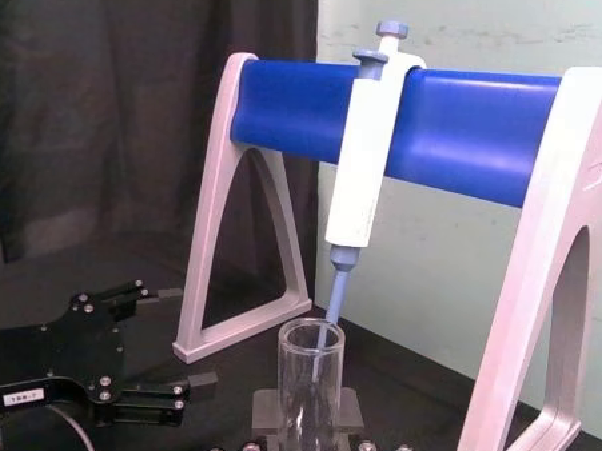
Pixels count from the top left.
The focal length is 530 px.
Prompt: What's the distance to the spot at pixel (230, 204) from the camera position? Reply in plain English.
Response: Around 0.890 meters.

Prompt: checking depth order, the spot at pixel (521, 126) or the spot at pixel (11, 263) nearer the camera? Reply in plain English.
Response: It's the spot at pixel (521, 126).

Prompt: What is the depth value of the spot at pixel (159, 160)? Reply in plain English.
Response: It's roughly 0.783 meters from the lens.

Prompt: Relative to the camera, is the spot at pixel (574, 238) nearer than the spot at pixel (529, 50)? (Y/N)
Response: Y

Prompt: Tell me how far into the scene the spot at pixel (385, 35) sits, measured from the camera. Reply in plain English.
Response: Somewhere near 0.323 meters.

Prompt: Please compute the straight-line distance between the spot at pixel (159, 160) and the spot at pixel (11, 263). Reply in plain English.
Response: Estimated: 0.253 meters.

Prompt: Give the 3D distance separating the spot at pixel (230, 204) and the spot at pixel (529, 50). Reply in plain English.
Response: Just about 0.493 meters.

